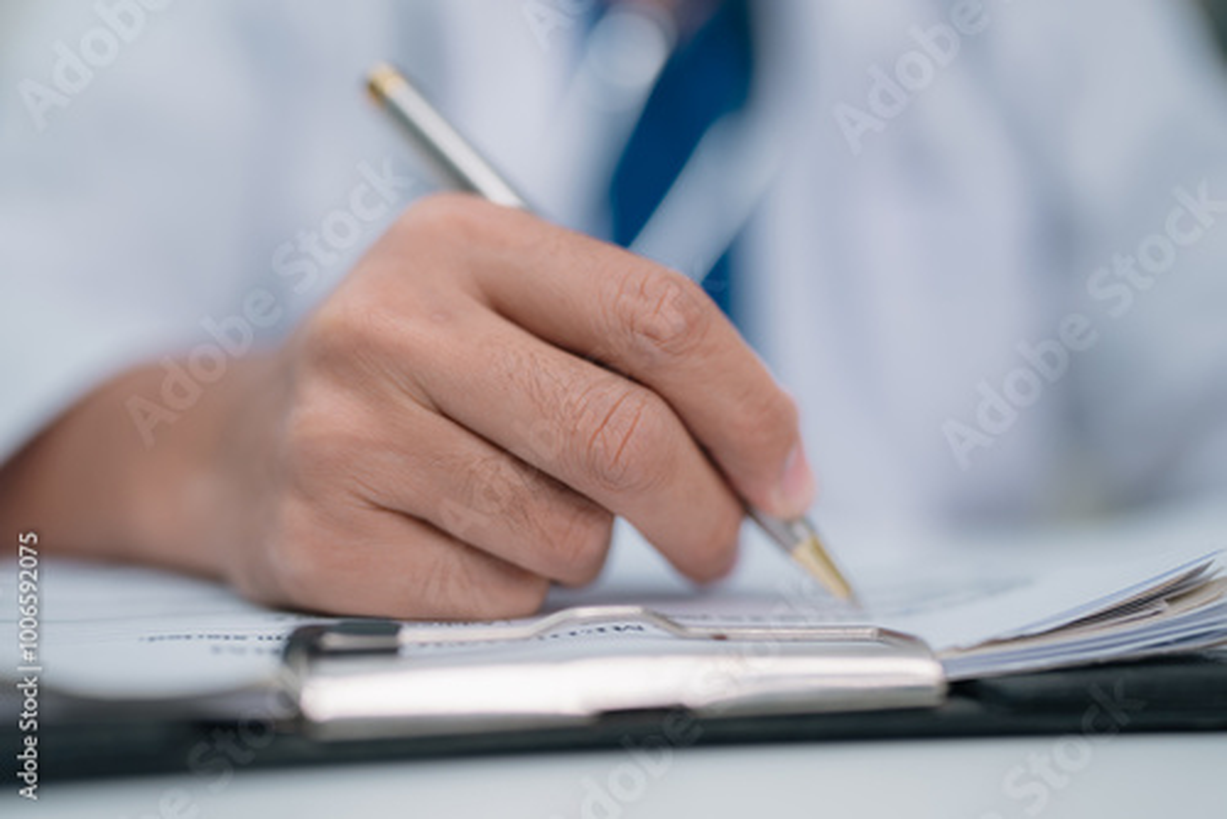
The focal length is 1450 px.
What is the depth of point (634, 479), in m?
0.214
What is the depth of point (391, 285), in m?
0.226
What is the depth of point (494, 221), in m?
0.227
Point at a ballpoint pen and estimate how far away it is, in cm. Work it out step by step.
Pixel: (499, 192)
Edge pixels: (376, 69), (852, 599)
Size in the image = √((852 − 376)² + (599 − 69)²) = 712 px
Physical size ≈ 12.8 cm
Depth = focal length × physical size / size in the image = 1450 × 12.8 / 712 = 26.1 cm
